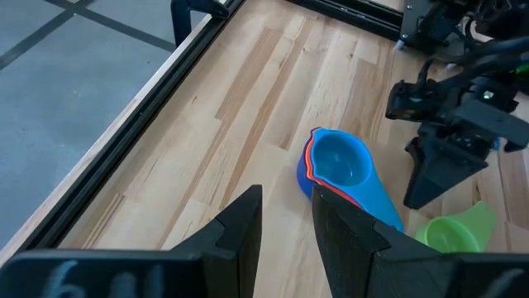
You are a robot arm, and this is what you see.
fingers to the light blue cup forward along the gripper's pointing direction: 0.209 m
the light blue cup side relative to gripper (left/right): right
